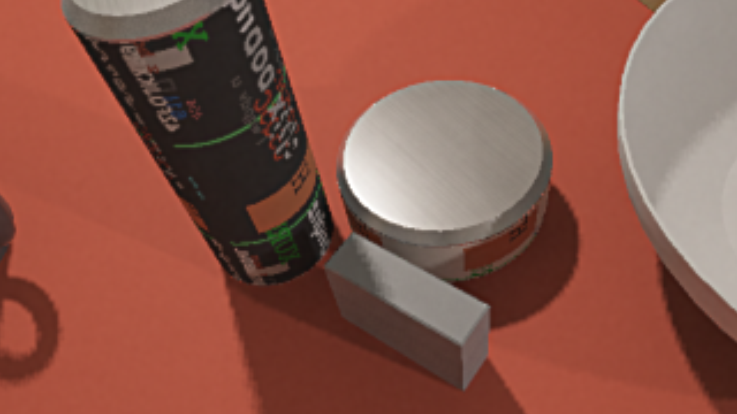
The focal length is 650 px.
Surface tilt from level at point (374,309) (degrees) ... 89°
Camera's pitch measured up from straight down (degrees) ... 37°
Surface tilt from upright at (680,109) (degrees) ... 50°
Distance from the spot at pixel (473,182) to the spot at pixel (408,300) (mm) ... 57mm
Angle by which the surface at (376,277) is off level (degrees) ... 1°
